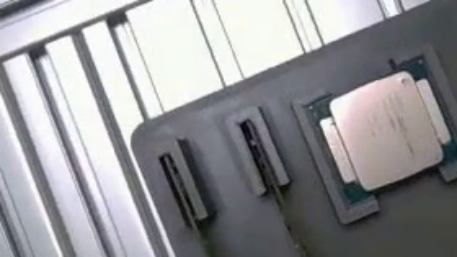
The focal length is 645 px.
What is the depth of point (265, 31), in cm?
29.2
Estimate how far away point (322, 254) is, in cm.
28.3
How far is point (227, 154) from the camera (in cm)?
28.5
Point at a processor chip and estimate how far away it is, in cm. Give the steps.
Pixel: (389, 131)
Edge pixels: (332, 153), (439, 110)
Apparent span = sqrt((439 - 332)^2 + (153 - 110)^2) = 115 px
Physical span: about 4.8 cm
Distance = focal length * physical span / apparent span = 645 * 4.8 / 115 = 26.9 cm
